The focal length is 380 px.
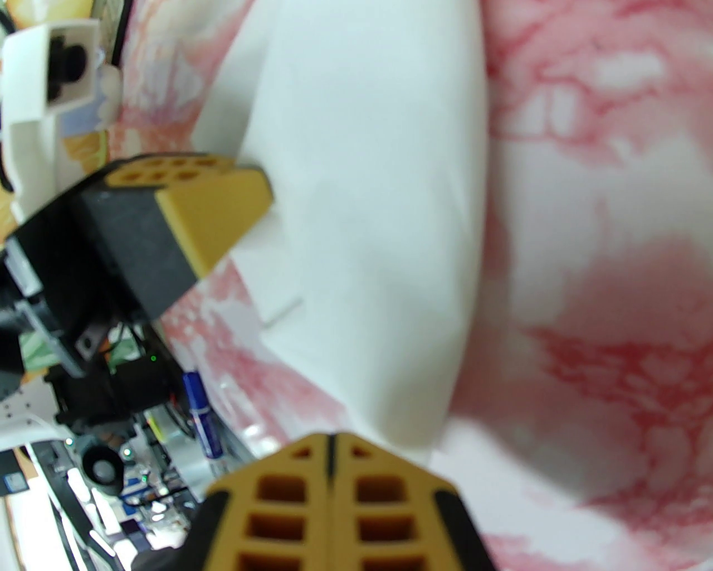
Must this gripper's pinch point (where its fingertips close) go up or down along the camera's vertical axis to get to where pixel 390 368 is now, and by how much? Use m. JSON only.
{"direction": "up", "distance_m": 0.021}

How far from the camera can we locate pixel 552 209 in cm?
6.6

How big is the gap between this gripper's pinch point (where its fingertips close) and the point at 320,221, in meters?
0.068

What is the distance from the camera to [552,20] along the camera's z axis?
5.2cm

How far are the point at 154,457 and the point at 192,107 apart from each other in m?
1.373

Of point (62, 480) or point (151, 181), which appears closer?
point (151, 181)

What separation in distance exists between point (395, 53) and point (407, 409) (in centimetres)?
9.5

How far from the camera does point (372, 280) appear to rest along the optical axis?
0.102 m

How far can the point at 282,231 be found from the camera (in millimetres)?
137

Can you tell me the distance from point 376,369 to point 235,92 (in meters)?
0.129

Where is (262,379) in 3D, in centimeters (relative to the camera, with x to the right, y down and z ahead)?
(-3.9, 6.0, 19.4)

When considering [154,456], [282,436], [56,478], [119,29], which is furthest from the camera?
[154,456]

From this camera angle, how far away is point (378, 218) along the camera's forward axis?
0.316ft

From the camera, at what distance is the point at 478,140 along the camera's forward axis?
0.230 feet

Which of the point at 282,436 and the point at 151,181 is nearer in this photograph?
the point at 151,181

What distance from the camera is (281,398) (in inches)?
7.21

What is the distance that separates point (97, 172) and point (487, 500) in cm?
19.4

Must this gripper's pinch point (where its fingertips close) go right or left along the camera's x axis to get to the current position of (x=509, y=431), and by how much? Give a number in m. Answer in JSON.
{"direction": "right", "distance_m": 0.045}

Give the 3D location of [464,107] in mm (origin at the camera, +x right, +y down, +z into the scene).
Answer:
(27, -34, 69)

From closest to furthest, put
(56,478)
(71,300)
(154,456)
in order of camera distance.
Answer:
(71,300) → (56,478) → (154,456)

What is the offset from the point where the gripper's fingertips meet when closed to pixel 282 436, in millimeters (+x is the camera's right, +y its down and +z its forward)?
(-33, 47, 107)

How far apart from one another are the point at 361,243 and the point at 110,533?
448.0cm

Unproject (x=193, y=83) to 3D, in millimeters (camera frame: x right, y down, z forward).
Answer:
(-82, -108, 184)

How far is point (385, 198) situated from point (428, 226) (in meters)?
0.014

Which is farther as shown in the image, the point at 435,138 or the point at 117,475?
the point at 117,475

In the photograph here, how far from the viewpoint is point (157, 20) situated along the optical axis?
0.224m

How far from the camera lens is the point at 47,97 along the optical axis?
9.0 cm
